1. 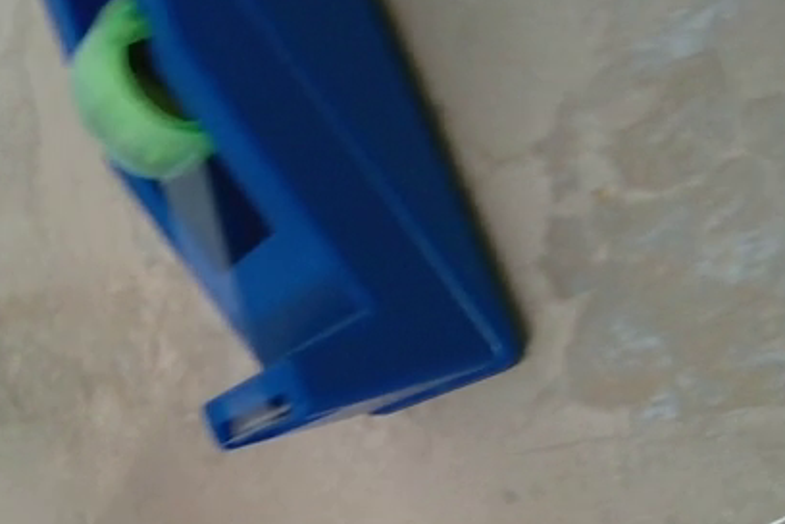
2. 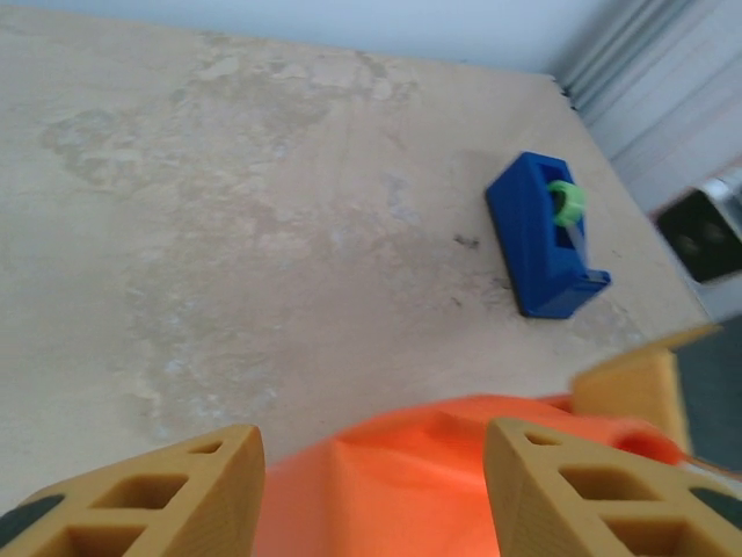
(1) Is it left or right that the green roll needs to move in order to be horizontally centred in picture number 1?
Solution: Right.
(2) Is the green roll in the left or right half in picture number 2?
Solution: Right.
